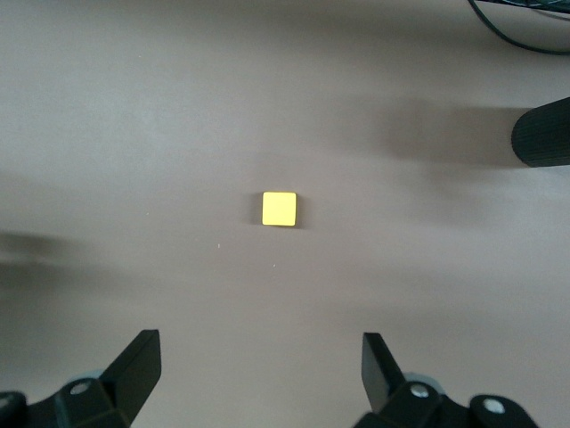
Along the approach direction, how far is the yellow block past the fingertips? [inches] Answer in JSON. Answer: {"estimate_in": 14.4}
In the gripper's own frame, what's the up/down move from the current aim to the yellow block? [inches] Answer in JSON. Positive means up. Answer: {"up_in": 1.3}
